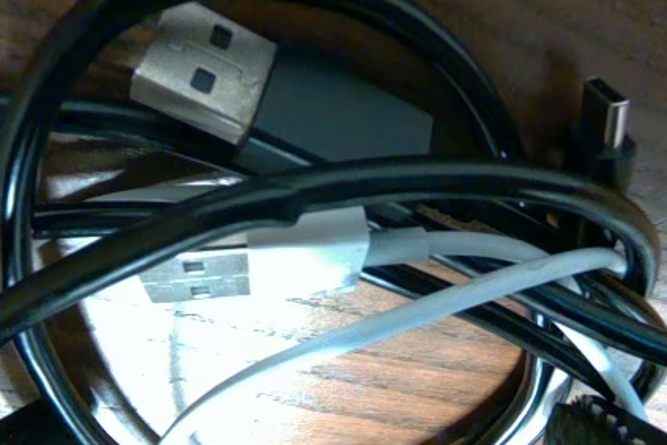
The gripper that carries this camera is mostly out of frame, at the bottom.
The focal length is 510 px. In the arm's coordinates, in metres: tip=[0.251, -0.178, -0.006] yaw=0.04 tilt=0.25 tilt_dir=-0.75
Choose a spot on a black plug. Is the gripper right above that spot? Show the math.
Black plug: pixel (268, 93)
Going straight down, the gripper lands at: (303, 373)
Gap right in the image ~ -0.005 m
Gap up in the image ~ 0.059 m
Image right, in the arm's axes = (cos(yaw), sin(yaw)) = (cos(0.04), sin(0.04)) = (0.999, 0.040)
Image up, in the arm's axes = (-sin(yaw), cos(yaw)) = (-0.040, 0.999)
Move = gap right * image right + gap up * image up = -0.005 * (0.999, 0.040) + 0.059 * (-0.040, 0.999) = (-0.007, 0.059) m
New position = tip + move = (0.251, -0.178) + (-0.007, 0.059) = (0.244, -0.119) m
Length of the move = sqrt((-0.007)**2 + 0.059**2) = 0.059 m
Lined up (within 0.02 m)? 0.059 >= 0.02, so no
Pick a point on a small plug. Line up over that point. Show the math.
Small plug: pixel (607, 122)
Going straight down, the gripper lands at: (303, 373)
Gap right in the image ~ 0.043 m
Gap up in the image ~ 0.054 m
Image right, in the arm's axes = (cos(yaw), sin(yaw)) = (cos(0.04), sin(0.04)) = (0.999, 0.040)
Image up, in the arm's axes = (-sin(yaw), cos(yaw)) = (-0.040, 0.999)
Move = gap right * image right + gap up * image up = 0.043 * (0.999, 0.040) + 0.054 * (-0.040, 0.999) = (0.041, 0.056) m
New position = tip + move = (0.251, -0.178) + (0.041, 0.056) = (0.292, -0.122) m
Length of the move = sqrt(0.041**2 + 0.056**2) = 0.069 m
Lined up already (within 0.02 m)? 0.069 >= 0.02, so no
